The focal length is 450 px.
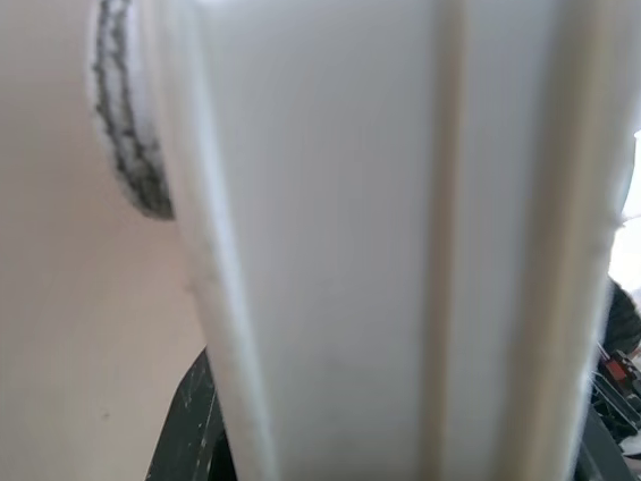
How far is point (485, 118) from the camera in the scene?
50 millimetres

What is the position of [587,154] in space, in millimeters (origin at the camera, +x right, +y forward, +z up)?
(31, 52, 10)

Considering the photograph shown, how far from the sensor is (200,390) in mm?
68

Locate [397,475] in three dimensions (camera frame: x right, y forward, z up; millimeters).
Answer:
(10, 58, -31)

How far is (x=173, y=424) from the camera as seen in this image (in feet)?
0.21

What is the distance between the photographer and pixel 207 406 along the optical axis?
0.214 ft

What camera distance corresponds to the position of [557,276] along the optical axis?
2.20 inches

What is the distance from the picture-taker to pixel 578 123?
0.05 meters

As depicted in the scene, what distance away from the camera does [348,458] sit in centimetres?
5.7

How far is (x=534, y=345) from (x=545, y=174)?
0.02 meters

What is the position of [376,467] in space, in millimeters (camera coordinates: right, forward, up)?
(7, 58, -30)

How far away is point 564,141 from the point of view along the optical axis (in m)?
0.05

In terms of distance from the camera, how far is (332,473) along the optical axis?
58 mm

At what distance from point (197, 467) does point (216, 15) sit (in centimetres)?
5.5
